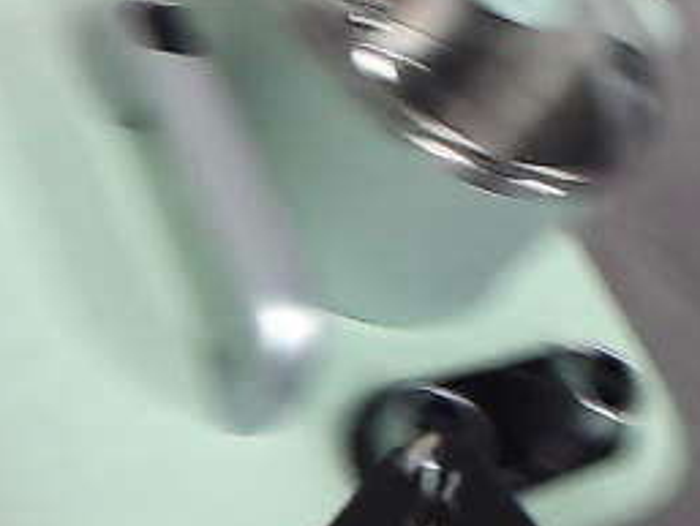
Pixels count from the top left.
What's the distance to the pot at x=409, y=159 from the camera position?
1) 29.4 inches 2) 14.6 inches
2) 14.6 inches
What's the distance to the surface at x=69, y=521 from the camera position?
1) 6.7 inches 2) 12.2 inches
2) 12.2 inches
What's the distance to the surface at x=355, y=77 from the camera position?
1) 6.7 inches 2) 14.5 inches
2) 14.5 inches
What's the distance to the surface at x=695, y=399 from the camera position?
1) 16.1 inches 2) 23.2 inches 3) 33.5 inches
2) 23.2 inches
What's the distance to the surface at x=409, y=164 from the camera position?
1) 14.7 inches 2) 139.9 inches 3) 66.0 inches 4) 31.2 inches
1) 14.7 inches
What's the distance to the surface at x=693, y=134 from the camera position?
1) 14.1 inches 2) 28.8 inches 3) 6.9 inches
2) 28.8 inches
